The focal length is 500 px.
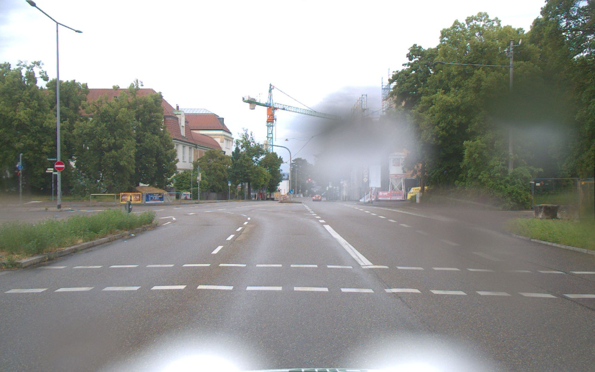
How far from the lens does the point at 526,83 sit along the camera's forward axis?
37176 mm

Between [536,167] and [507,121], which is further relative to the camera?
[536,167]

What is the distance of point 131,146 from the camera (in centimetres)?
4973

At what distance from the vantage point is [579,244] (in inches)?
535

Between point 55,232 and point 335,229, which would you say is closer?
point 55,232

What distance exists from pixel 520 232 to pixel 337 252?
8.41 metres

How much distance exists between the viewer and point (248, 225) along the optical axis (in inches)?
776

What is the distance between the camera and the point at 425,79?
48712 millimetres

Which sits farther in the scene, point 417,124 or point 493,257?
point 417,124

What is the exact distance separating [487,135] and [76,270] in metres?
31.3

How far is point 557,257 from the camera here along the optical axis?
11.8 meters

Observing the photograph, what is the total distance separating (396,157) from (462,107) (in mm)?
33326

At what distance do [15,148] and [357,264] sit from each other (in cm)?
6024

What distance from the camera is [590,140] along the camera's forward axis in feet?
65.2

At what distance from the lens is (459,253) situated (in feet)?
40.2

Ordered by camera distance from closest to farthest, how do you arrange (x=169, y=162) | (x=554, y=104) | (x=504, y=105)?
(x=554, y=104), (x=504, y=105), (x=169, y=162)

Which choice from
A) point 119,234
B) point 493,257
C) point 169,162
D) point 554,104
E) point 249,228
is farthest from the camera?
point 169,162

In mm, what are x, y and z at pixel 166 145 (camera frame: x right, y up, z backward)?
(-17193, 4472, -63246)

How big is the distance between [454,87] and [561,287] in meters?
34.0

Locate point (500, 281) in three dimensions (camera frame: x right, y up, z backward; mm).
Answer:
(3377, -1588, -8518)

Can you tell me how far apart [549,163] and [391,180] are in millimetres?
27555

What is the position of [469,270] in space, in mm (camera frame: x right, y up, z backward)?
(3168, -1579, -9482)

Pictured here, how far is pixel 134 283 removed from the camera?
7.78 m
